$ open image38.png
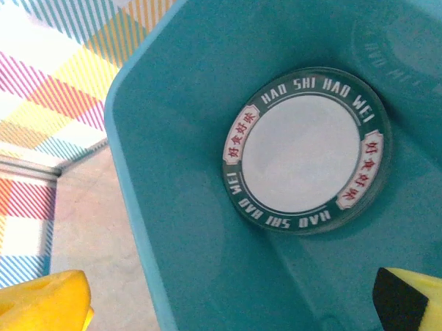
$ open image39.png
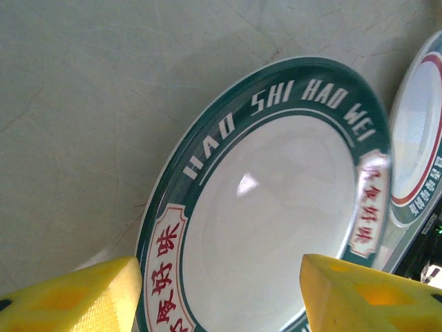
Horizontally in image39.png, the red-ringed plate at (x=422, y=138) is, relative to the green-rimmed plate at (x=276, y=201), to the right.
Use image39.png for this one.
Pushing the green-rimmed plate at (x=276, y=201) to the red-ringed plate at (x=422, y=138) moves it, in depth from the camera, farther
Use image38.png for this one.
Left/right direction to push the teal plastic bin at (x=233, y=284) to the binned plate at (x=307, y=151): right.
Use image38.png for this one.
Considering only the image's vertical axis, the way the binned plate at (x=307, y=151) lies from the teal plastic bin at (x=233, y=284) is up.
